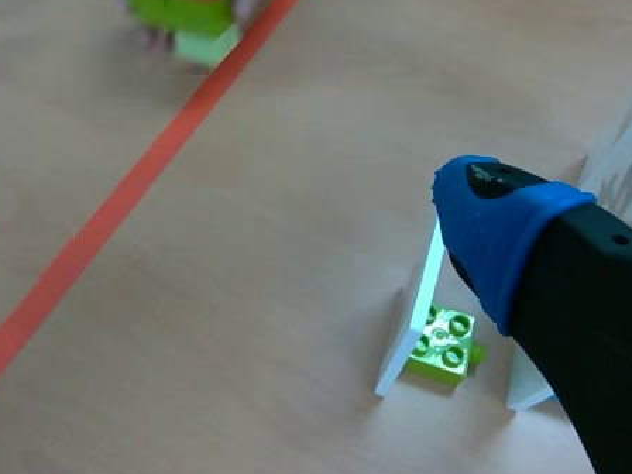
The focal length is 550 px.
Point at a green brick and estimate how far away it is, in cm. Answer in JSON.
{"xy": [443, 354], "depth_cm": 27.2}
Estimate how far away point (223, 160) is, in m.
0.375
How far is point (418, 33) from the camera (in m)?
0.427
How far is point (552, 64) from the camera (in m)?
0.400
